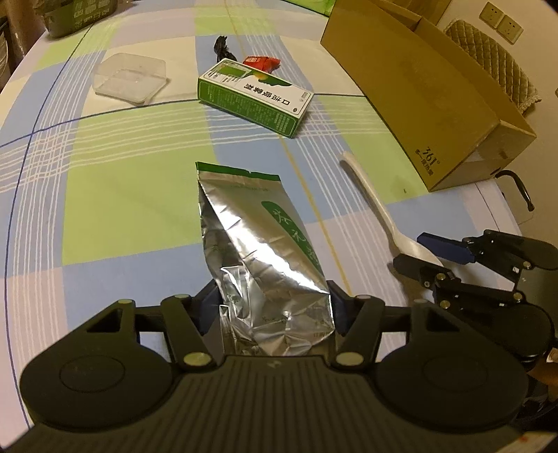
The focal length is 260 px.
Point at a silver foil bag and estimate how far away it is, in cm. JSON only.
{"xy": [260, 255], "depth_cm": 13.1}
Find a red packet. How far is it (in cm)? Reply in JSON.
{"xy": [264, 63], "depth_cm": 28.6}
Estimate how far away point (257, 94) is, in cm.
23.4
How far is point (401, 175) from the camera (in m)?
0.272
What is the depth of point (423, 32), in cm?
35.8
